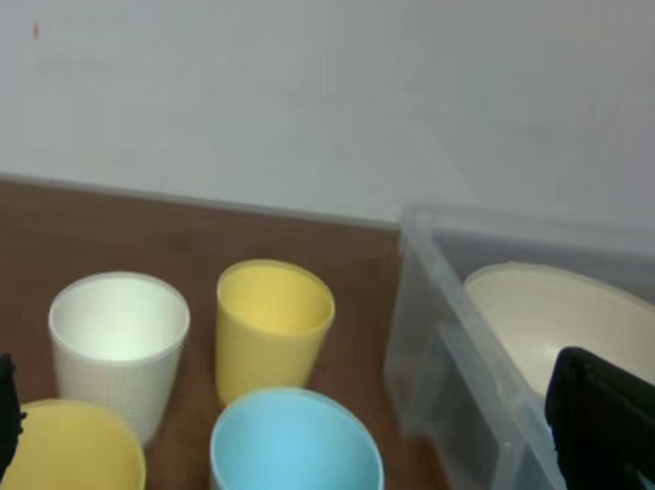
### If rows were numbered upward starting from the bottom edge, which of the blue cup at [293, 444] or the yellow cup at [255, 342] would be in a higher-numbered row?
the yellow cup

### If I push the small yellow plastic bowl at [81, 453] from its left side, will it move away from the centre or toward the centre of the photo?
toward the centre

